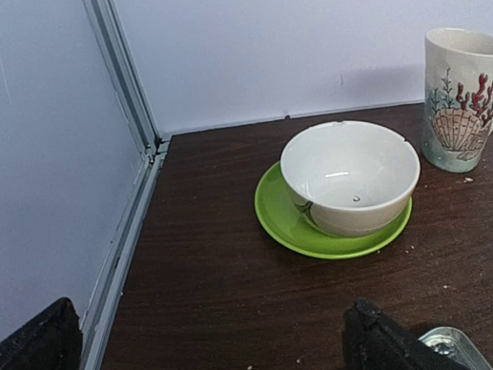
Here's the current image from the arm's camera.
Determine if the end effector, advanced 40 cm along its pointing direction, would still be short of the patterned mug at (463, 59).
No.
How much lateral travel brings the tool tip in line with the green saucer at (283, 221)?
6.6 cm to the right.
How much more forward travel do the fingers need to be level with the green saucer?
Approx. 17.1 cm.
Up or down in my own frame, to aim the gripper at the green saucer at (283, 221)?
Down.
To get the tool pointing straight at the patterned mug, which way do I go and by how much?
22.2 cm to the right, then 7.6 cm up.
